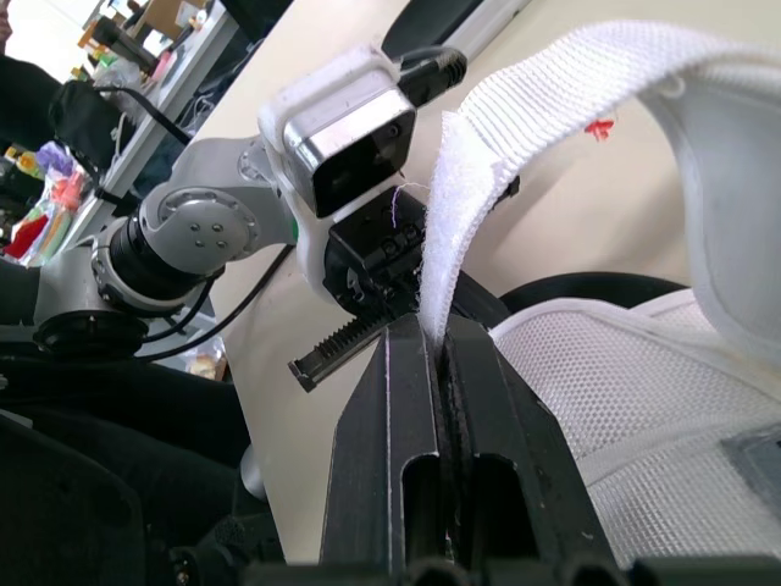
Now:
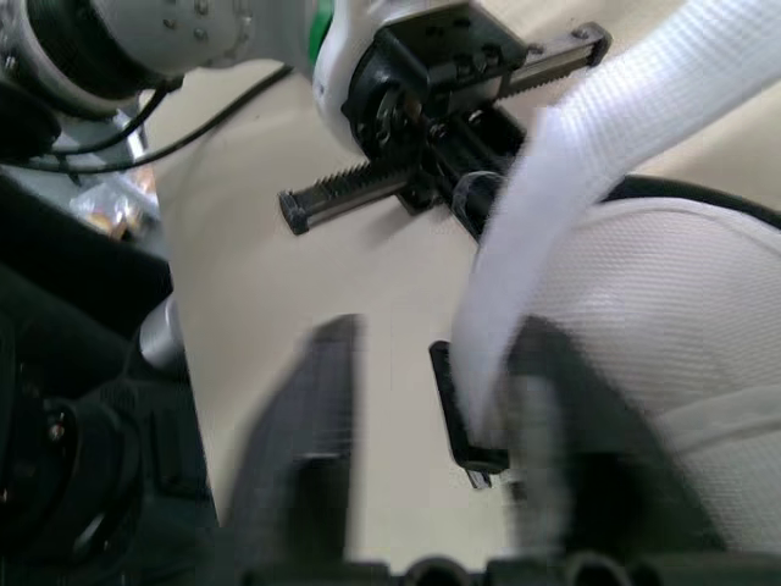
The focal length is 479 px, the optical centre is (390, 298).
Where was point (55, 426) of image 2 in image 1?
[181, 574]
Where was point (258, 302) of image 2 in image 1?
[311, 437]
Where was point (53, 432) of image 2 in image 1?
[179, 579]
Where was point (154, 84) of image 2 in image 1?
[203, 282]
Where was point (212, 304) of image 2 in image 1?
[278, 445]
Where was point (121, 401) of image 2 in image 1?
[231, 537]
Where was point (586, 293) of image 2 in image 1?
hidden
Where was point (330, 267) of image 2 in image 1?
hidden
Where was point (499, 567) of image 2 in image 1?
on the gripper
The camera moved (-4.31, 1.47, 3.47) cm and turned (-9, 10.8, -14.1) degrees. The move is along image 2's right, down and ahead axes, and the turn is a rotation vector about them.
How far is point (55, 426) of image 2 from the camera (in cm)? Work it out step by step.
In image 1: (181, 574)
Lens distortion: small
Without the rotation = (181, 574) rotated by (9, -10.8, 14.1) degrees = (25, 436)
Parallax in x = 25 - 55 = -30 px
Pixels from centre = 25 - 390 = -365 px
Depth = (focal length * move right - pixels from centre * move ahead) / parallax = (479 * (-4.31) - (-365) * 3.47) / (-30) = (-2064.49 - (-1266.55)) / (-30) = -797.94 / (-30) = 26.6 cm
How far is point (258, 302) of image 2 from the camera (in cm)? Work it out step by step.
In image 1: (311, 437)
Lens distortion: small
Without the rotation = (311, 437) rotated by (9, -10.8, 14.1) degrees = (195, 329)
Parallax in x = 195 - 258 = -63 px
Pixels from centre = 195 - 390 = -195 px
Depth = (focal length * move right - pixels from centre * move ahead) / parallax = (479 * (-4.31) - (-195) * 3.47) / (-63) = (-2064.49 - (-676.65)) / (-63) = -1387.84 / (-63) = 22.0 cm
